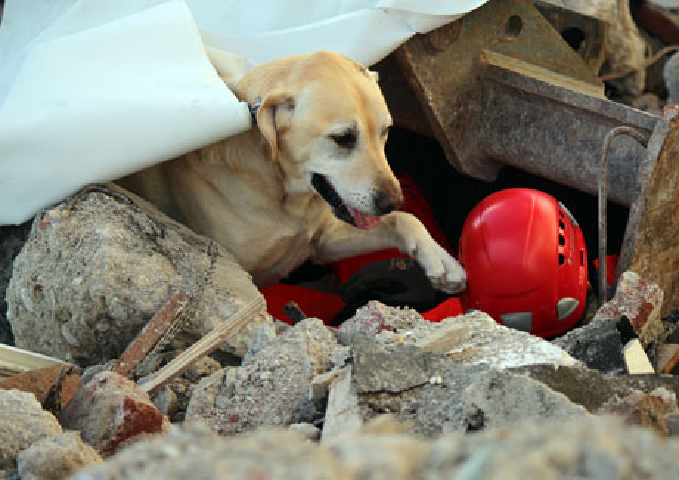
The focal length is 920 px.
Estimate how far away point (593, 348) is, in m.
2.414
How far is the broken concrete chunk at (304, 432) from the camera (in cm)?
190.6
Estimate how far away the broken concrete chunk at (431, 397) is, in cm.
194.3
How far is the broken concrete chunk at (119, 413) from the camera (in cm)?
197.5
